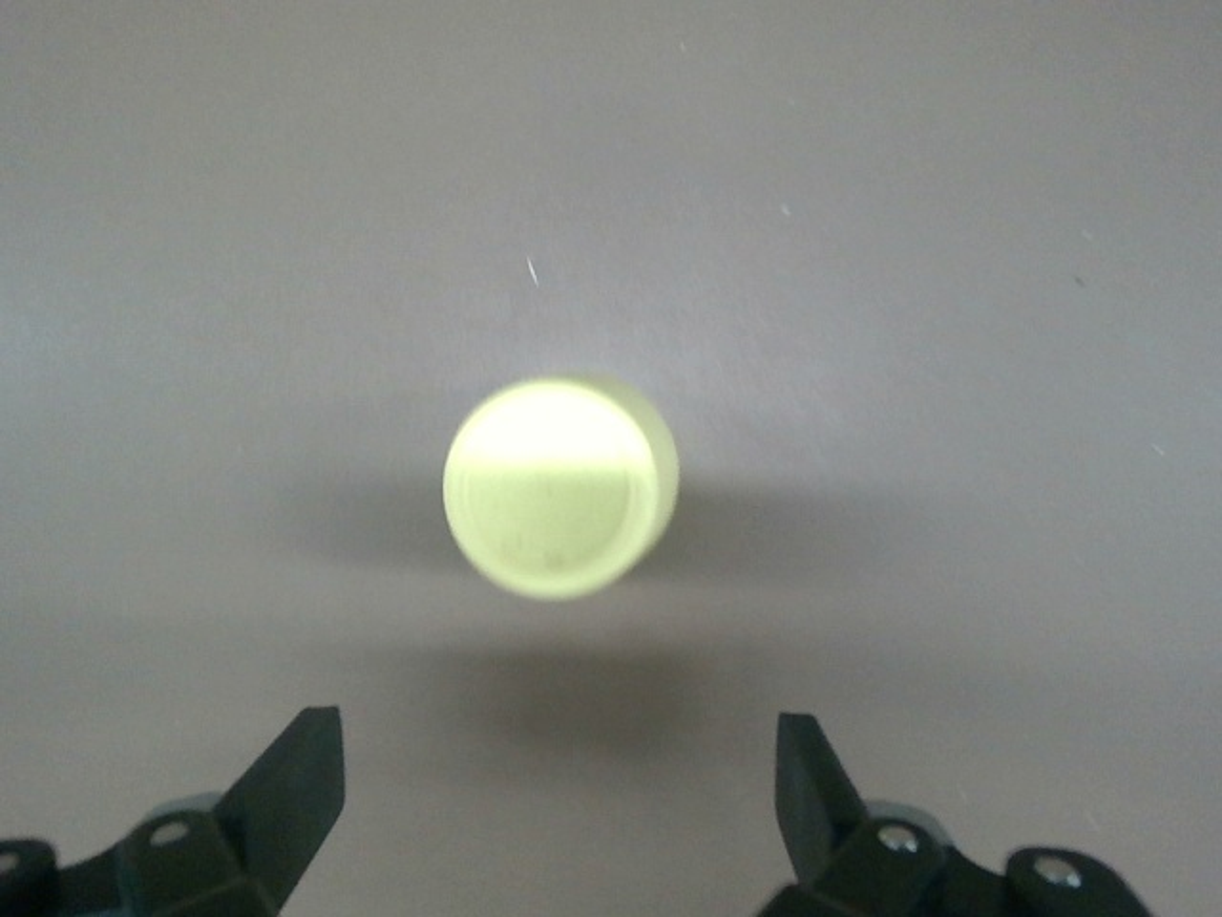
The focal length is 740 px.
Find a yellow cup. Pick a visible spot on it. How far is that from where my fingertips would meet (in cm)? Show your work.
Where the fingertips would meet: pixel (567, 730), depth ≈ 16.4 cm
Yellow cup: pixel (562, 467), depth ≈ 18.8 cm
Forward = object depth - fingertip depth = 18.8 - 16.4 = 2.4 cm
Right of the fingertips ≈ -0.3 cm
Down from the fingertips ≈ -5.8 cm
Total distance = √(forward² + right² + down²) = √(2.4² + (-0.3)² + (-5.8)²) = 6.3 cm
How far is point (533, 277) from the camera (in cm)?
27.2
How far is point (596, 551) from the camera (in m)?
0.190
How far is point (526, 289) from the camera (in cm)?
27.2
